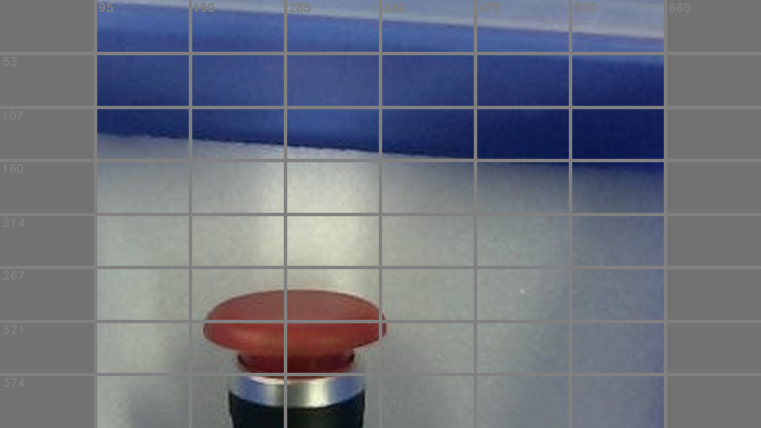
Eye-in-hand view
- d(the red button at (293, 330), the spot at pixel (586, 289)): 7.6 cm
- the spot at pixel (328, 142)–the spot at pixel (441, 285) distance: 4.4 cm
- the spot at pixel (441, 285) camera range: 21.5 cm
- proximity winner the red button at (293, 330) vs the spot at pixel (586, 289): the red button at (293, 330)
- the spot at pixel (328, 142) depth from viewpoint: 20.6 cm
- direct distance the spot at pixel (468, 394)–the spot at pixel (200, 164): 8.5 cm
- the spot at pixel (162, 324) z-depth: 20.7 cm
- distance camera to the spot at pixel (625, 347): 22.0 cm
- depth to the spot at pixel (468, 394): 21.7 cm
